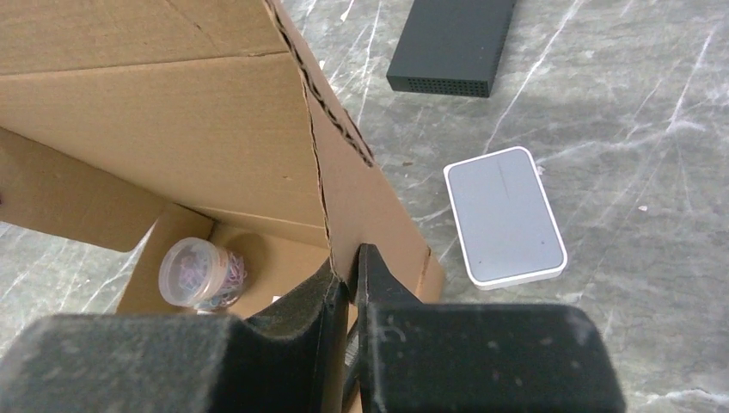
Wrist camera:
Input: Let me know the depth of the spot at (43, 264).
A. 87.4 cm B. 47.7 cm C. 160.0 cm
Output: B.
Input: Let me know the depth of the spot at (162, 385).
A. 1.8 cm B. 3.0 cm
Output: B.
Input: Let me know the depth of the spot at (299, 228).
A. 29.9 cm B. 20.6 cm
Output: A.
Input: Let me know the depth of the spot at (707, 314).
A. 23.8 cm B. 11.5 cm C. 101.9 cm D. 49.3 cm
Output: A.
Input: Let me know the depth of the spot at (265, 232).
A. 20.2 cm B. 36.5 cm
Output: B.
